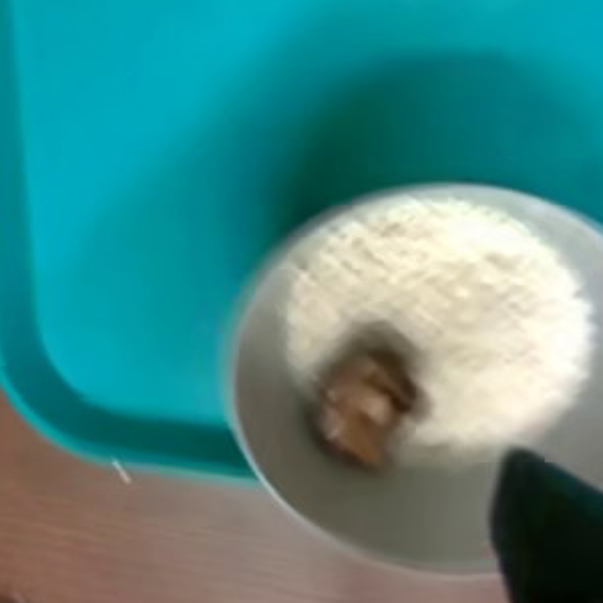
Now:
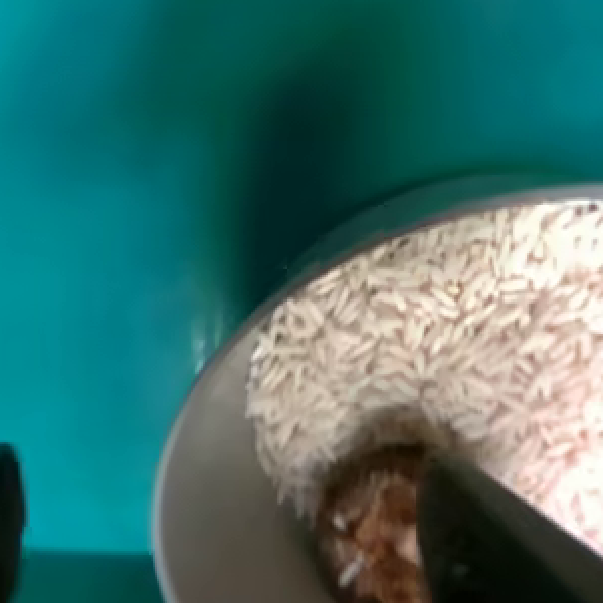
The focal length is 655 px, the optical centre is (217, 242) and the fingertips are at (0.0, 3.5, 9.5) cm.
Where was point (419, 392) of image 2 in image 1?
[390, 315]
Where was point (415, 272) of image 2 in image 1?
[395, 242]
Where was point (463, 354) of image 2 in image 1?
[418, 295]
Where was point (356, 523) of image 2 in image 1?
[343, 397]
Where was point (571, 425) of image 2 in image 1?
[480, 347]
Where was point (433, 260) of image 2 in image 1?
[405, 236]
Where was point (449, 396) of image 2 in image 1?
[408, 320]
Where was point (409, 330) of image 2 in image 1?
[389, 277]
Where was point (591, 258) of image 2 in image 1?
[500, 249]
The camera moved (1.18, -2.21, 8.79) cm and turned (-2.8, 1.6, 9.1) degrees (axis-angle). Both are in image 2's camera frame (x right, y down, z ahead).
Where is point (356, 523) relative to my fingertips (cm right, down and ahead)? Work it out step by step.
In image 1: (343, 397)
Lens distortion: small
Corrected for the turn = (343, 397) rotated by (2.8, -1.6, -9.1) degrees = (343, 343)
Parallax in y = 343 - 523 = -180 px
Pixels from centre = 343 - 242 = 101 px
Depth = (focal length × move down - pixels from centre × move ahead) / parallax = (655 × (-2.21) - 101 × 8.79) / (-180) = (-1447.55 - 887.79) / (-180) = -2335.34 / (-180) = 13.0 cm
Right of the camera = (x - centre x) × depth / focal length = (356 - 217) × 13.0 / 655 = 2.8 cm
Down from the camera = (y - centre y) × depth / focal length = (523 - 242) × 13.0 / 655 = 5.6 cm
From the fingertips = (right, down, depth) - fingertips = (2.8, 5.6, 13.0) - (0.0, 3.5, 9.5) = (2.8, 2.1, 3.5) cm
Would the fingertips close on that exact spot? no
